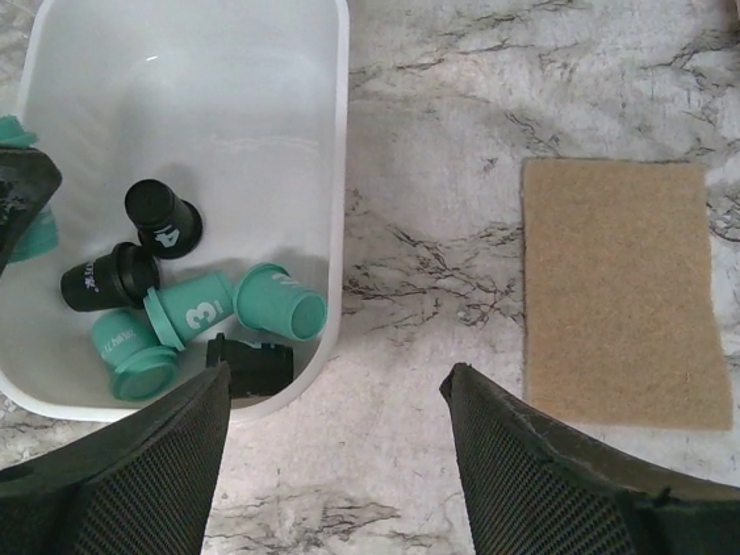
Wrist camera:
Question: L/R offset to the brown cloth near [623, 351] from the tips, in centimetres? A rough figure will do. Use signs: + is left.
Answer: -15

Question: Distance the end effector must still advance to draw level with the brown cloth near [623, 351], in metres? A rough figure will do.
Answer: 0.08

